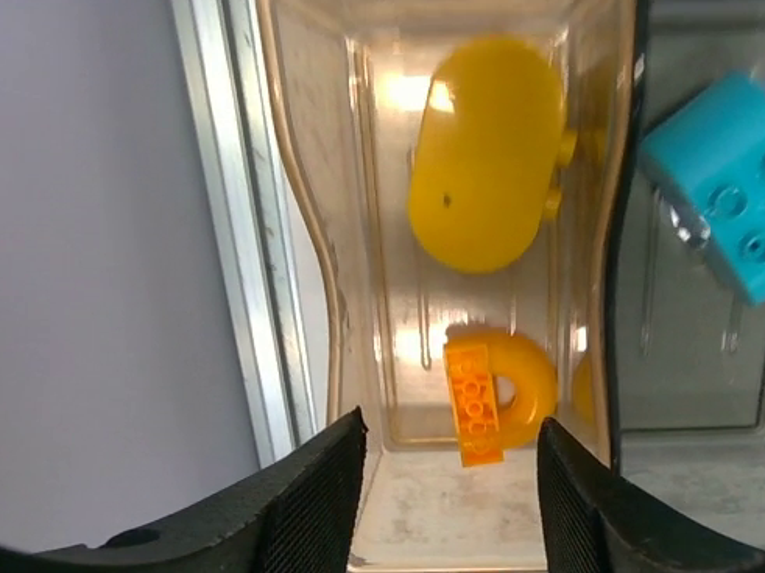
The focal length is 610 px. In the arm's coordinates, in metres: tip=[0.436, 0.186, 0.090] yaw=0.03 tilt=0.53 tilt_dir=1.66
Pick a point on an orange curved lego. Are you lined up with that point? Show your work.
Orange curved lego: pixel (497, 391)
Where the gripper would land: (463, 339)
Offset right in the picture ≈ 0.012 m
Offset up in the picture ≈ -0.022 m
Picture right, in the arm's axes = (cos(yaw), sin(yaw)) = (cos(0.03), sin(0.03)) = (1.000, 0.030)
Picture up, in the arm's axes = (-sin(yaw), cos(yaw)) = (-0.030, 1.000)
Move = offset right · picture right + offset up · picture up = 0.012 · (1.000, 0.030) + (-0.022) · (-0.030, 1.000) = (0.013, -0.022) m
Target = tip + move = (0.436, 0.186) + (0.013, -0.022) = (0.449, 0.164) m
Distance to move = √(0.013² + (-0.022)²) = 0.026 m
Lined up (within 0.02 m)? 0.026 ≥ 0.02, so no
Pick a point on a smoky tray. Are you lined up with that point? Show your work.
Smoky tray: pixel (708, 368)
Where the gripper would land: (463, 339)
Offset right in the picture ≈ 0.090 m
Offset up in the picture ≈ -0.013 m
Picture right, in the arm's axes = (cos(yaw), sin(yaw)) = (cos(0.03), sin(0.03)) = (1.000, 0.030)
Picture up, in the arm's axes = (-sin(yaw), cos(yaw)) = (-0.030, 1.000)
Move = offset right · picture right + offset up · picture up = 0.090 · (1.000, 0.030) + (-0.013) · (-0.030, 1.000) = (0.090, -0.010) m
Target = tip + move = (0.436, 0.186) + (0.090, -0.010) = (0.526, 0.176) m
Distance to move = √(0.090² + (-0.010)²) = 0.091 m
Lined up (within 0.02 m)? 0.091 ≥ 0.02, so no
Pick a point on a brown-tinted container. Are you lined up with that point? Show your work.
Brown-tinted container: pixel (310, 212)
Where the gripper would land: (463, 339)
Offset right in the picture ≈ -0.037 m
Offset up in the picture ≈ 0.049 m
Picture right, in the arm's axes = (cos(yaw), sin(yaw)) = (cos(0.03), sin(0.03)) = (1.000, 0.030)
Picture up, in the arm's axes = (-sin(yaw), cos(yaw)) = (-0.030, 1.000)
Move = offset right · picture right + offset up · picture up = -0.037 · (1.000, 0.030) + 0.049 · (-0.030, 1.000) = (-0.038, 0.048) m
Target = tip + move = (0.436, 0.186) + (-0.038, 0.048) = (0.398, 0.234) m
Distance to move = √((-0.038)² + 0.048²) = 0.061 m
Lined up (within 0.02 m)? 0.061 ≥ 0.02, so no
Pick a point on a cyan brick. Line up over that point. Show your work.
Cyan brick: pixel (747, 181)
Where the gripper would land: (463, 339)
Offset right in the picture ≈ 0.077 m
Offset up in the picture ≈ 0.058 m
Picture right, in the arm's axes = (cos(yaw), sin(yaw)) = (cos(0.03), sin(0.03)) = (1.000, 0.030)
Picture up, in the arm's axes = (-sin(yaw), cos(yaw)) = (-0.030, 1.000)
Move = offset right · picture right + offset up · picture up = 0.077 · (1.000, 0.030) + 0.058 · (-0.030, 1.000) = (0.075, 0.060) m
Target = tip + move = (0.436, 0.186) + (0.075, 0.060) = (0.511, 0.246) m
Distance to move = √(0.075² + 0.060²) = 0.096 m
Lined up already (within 0.02 m)? 0.096 ≥ 0.02, so no
